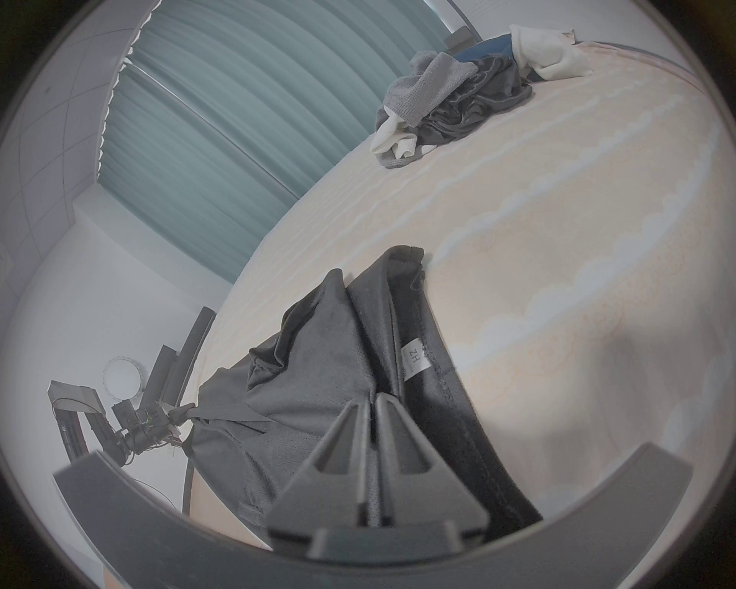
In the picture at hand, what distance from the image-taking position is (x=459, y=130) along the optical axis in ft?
0.681

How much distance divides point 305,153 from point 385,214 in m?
1.517

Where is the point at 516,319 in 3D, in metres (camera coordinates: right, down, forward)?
(0.071, 0.012, 0.081)

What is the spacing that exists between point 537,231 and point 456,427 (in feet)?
0.378

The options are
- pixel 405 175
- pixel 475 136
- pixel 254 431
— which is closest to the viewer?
pixel 254 431

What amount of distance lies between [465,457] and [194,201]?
244.7 cm

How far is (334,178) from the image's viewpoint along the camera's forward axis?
731 mm

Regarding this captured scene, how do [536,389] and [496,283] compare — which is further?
[496,283]

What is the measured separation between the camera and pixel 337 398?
11.0 centimetres

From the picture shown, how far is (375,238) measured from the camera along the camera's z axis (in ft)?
0.702

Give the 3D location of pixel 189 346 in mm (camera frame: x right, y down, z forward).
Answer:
(-1942, 562, 1667)

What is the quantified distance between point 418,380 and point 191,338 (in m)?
2.594

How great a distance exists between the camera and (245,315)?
1.490 feet

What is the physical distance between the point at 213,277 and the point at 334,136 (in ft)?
7.086

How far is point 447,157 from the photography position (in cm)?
21.1

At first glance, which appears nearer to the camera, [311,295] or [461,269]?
[461,269]

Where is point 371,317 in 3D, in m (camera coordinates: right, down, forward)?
(0.003, 0.015, 0.129)

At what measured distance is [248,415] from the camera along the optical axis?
0.173m

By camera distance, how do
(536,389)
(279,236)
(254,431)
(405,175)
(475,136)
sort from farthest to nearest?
(279,236), (405,175), (475,136), (254,431), (536,389)

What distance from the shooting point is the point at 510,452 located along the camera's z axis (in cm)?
5.4

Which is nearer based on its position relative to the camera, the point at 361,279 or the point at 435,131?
the point at 361,279

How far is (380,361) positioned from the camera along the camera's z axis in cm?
10.9

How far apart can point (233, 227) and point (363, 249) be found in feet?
7.039
